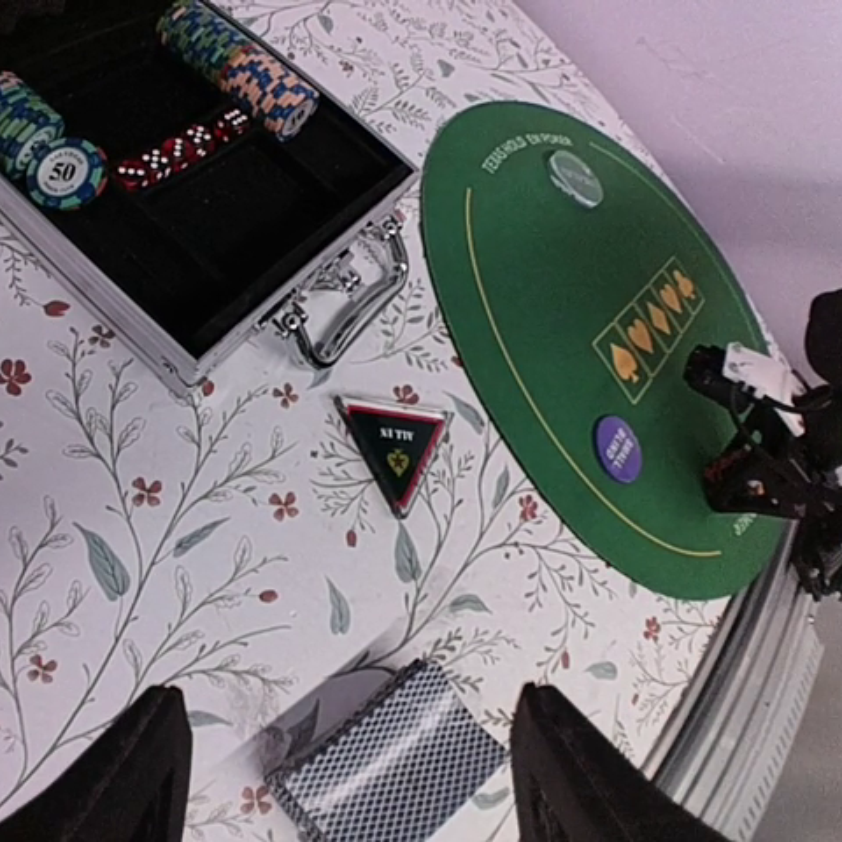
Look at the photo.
Sweeping sideways from the photo's centre, which direction gets you to the edge without ever passing the purple button located at (618, 446), left or right? left
With x set to the purple button located at (618, 446)'s center column, would img[:, x:] contain the dark triangular marker located at (395, 437)'s center? no
